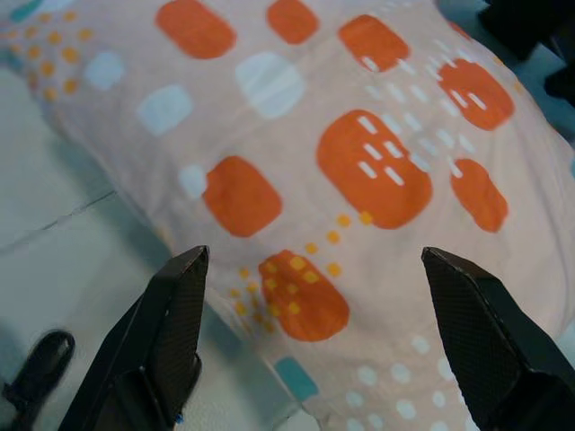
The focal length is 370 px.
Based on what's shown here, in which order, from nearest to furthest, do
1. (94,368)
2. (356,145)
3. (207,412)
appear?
(94,368) → (356,145) → (207,412)

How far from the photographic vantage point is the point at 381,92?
0.24 meters

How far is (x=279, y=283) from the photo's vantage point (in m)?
0.24

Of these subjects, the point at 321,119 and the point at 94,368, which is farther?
the point at 321,119

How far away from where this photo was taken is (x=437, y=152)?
0.23 m

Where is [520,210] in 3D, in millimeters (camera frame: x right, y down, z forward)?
(159, 1, 248)

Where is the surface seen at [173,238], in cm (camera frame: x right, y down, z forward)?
(-8.1, 2.1, 26.2)

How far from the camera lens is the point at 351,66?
0.24 m

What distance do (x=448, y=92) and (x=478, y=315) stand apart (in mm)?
211

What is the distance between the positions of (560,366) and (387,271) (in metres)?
0.16

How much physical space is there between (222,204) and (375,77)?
131 millimetres

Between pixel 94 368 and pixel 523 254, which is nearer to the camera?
pixel 94 368

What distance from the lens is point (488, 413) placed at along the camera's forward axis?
7.8 cm

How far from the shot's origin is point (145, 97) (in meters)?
0.25

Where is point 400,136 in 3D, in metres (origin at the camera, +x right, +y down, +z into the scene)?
(0.072, -0.047, 0.233)

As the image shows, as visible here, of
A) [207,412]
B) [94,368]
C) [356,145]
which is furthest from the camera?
[207,412]

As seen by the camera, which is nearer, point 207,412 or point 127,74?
point 127,74

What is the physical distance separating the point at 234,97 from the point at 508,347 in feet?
0.67

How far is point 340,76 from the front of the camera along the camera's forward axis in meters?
0.24

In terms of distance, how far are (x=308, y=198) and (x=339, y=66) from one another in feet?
0.30

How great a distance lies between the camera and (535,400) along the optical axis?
0.07 metres

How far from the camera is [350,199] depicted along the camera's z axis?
0.23m

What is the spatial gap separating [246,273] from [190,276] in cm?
15.4
